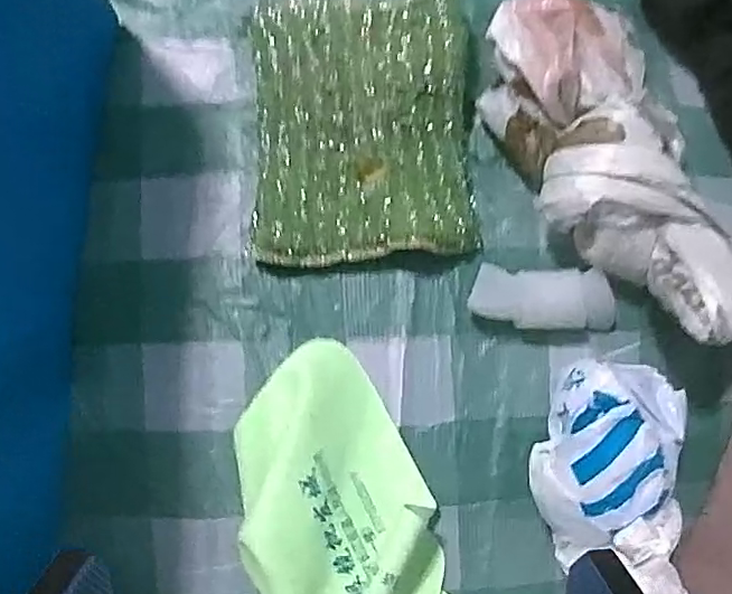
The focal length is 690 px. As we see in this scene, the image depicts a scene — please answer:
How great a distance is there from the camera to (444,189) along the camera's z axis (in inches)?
8.98

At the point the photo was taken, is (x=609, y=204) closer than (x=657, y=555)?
No

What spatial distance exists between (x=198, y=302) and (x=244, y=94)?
0.079 meters

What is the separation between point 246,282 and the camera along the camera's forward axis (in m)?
0.233

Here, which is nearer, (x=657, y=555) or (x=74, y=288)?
(x=657, y=555)

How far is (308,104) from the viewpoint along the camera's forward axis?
23.0 cm

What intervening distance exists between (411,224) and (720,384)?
0.131m

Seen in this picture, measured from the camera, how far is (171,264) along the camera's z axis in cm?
23.3

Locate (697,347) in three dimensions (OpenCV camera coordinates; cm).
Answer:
(12.4, 1.6, 23.5)

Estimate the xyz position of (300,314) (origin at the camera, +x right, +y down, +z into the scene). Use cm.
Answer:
(-2.2, 0.6, 23.1)

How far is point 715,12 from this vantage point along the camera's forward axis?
22.1 cm

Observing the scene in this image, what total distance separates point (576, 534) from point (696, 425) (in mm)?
75

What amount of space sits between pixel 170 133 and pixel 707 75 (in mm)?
207

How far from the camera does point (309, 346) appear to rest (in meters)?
0.228

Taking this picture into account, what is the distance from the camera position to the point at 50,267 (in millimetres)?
202

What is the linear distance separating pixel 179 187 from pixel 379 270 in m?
0.077

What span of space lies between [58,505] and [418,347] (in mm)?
136

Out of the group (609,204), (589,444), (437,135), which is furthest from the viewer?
(437,135)

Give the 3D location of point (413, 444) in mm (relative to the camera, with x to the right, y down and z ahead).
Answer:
(16, 49, 226)

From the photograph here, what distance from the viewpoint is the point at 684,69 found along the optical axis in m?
0.252

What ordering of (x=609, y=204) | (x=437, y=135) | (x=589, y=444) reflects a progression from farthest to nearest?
(x=437, y=135)
(x=609, y=204)
(x=589, y=444)

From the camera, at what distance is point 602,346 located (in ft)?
0.768

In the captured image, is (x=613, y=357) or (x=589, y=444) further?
(x=613, y=357)
